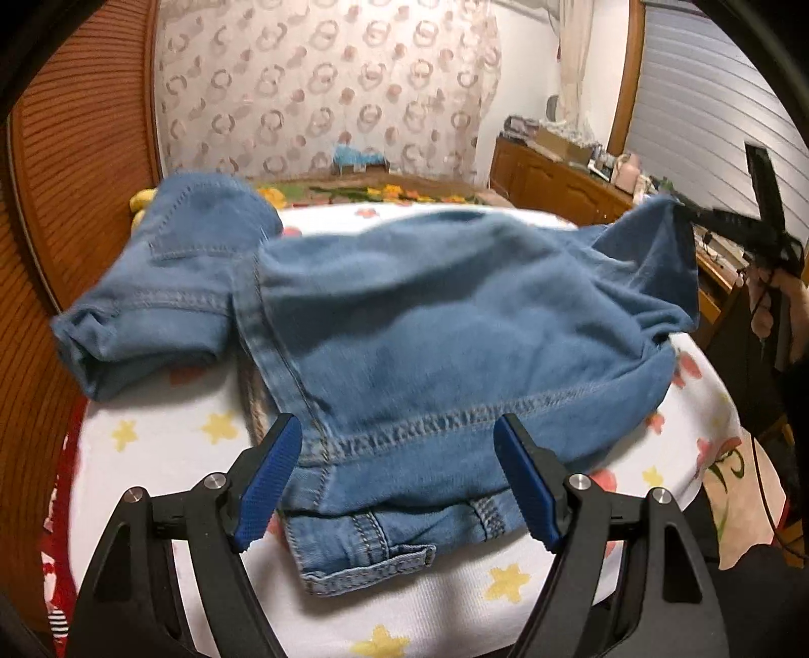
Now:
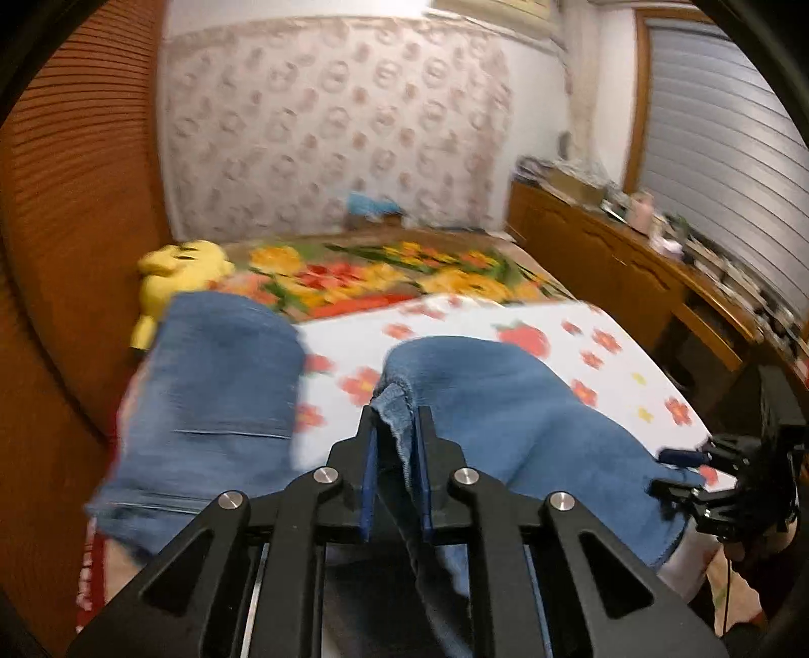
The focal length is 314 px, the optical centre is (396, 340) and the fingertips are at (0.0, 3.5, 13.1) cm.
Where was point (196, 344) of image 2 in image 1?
[180, 208]
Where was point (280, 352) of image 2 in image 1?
[260, 209]
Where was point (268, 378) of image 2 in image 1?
[244, 222]
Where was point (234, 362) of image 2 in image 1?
[214, 216]
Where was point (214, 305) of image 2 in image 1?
[201, 180]
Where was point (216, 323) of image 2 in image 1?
[201, 191]
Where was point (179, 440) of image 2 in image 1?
[153, 265]
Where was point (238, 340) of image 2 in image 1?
[220, 202]
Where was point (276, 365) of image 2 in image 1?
[255, 216]
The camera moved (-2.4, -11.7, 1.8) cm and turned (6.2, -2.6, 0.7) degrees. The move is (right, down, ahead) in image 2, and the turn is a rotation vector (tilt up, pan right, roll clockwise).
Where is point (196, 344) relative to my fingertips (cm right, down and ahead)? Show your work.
In image 1: (180, 208)
Lens distortion: too large to triangulate
Depth ≈ 26.9 cm
Right of the camera ≈ -20.1 cm
Down from the camera ≈ 0.5 cm
Offset = (right, down, depth) - fingertips = (-20.1, 0.5, 26.9) - (0.0, 3.5, 13.1) = (-20.1, -3.0, 13.8) cm
Between the fingers? no
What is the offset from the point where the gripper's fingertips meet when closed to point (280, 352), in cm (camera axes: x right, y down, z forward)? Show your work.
In image 1: (260, 209)
Lens distortion: too large to triangulate
Depth ≈ 28.9 cm
Right of the camera ≈ -11.2 cm
Down from the camera ≈ 1.1 cm
Offset = (right, down, depth) - fingertips = (-11.2, 1.1, 28.9) - (0.0, 3.5, 13.1) = (-11.2, -2.4, 15.8) cm
Between the fingers? no
